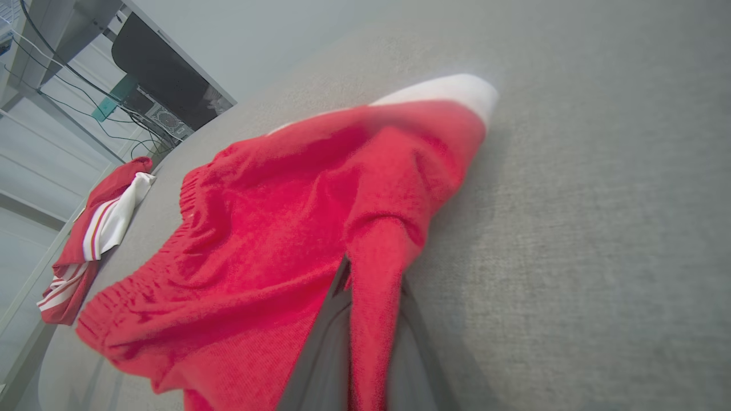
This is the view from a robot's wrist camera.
As far as I can tell, the surface at x=494, y=104 is five inches from the camera.
As far as I can tell, the surface at x=228, y=85 is thirty-one inches from the camera.
As far as I can tell, the surface at x=634, y=291 is three inches from the camera.
